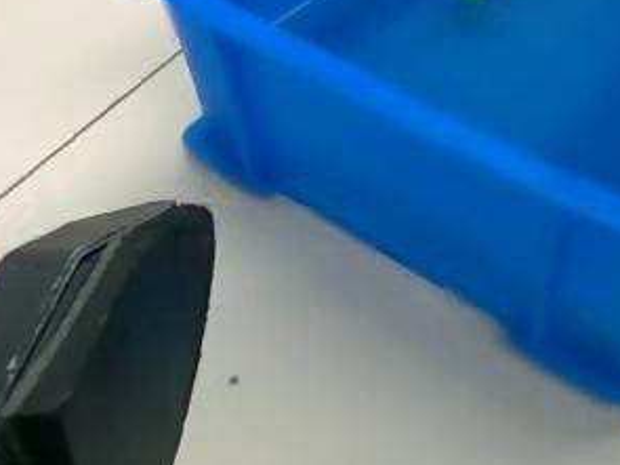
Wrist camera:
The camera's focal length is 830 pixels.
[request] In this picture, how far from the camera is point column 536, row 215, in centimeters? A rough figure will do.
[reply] approx. 20 cm
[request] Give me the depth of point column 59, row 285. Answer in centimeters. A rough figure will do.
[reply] approx. 7 cm
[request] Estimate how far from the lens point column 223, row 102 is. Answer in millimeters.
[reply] approx. 268 mm
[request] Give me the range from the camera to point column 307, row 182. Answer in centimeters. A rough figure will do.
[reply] approx. 28 cm
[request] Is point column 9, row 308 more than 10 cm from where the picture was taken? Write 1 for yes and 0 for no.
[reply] 0
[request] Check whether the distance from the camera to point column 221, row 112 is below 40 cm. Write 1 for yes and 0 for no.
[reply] 1
